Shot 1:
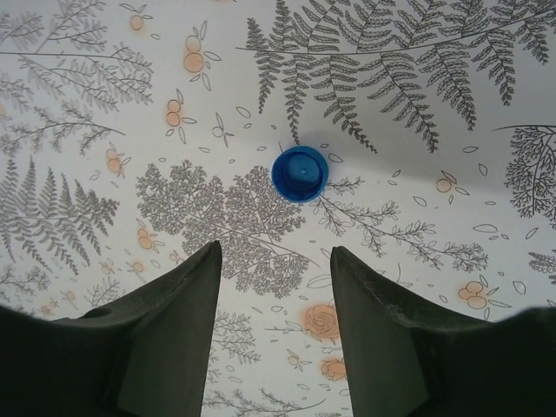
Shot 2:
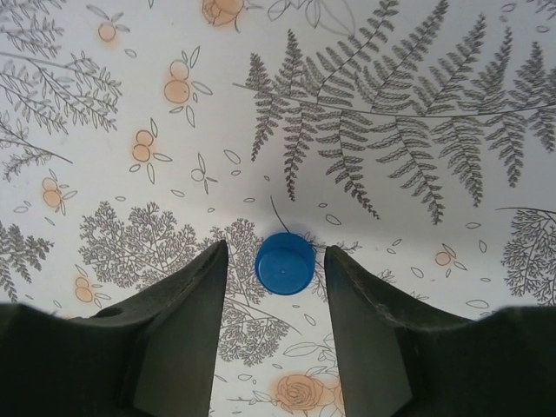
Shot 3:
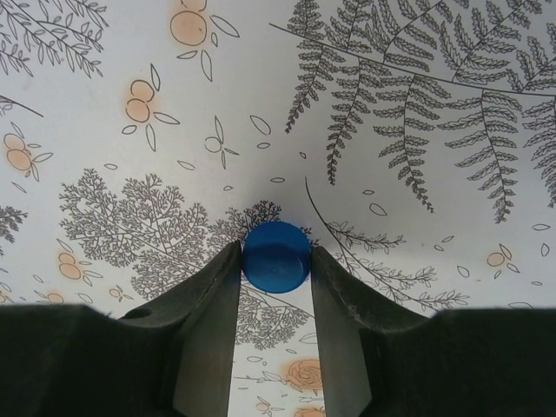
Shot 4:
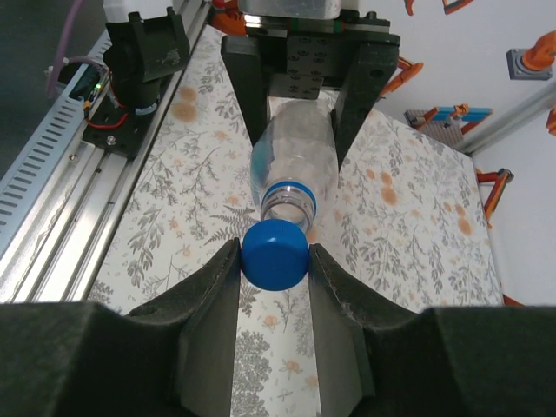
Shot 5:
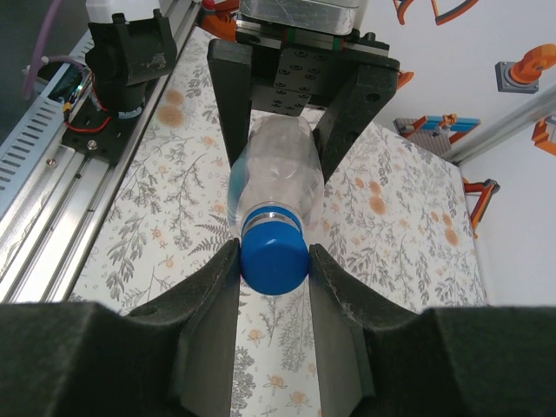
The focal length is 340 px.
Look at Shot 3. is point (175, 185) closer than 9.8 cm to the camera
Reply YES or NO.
NO.
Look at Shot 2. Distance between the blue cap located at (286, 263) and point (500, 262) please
~11.1 cm.
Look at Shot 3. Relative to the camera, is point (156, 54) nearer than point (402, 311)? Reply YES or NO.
NO.
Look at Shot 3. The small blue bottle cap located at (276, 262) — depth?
~14.0 cm.
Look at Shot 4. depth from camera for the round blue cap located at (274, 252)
~13.9 cm.
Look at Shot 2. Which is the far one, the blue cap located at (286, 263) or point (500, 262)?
Point (500, 262).
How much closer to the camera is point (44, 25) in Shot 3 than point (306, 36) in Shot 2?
3.2 cm.
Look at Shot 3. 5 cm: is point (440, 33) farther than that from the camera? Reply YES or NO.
YES.
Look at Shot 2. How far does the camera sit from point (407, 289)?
~17.9 cm.
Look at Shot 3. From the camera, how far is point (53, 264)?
~17.2 cm.
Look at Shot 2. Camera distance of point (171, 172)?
~17.7 cm.
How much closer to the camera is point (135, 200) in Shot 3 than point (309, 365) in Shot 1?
9.3 cm.
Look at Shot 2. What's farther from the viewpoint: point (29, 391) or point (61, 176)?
Point (61, 176).
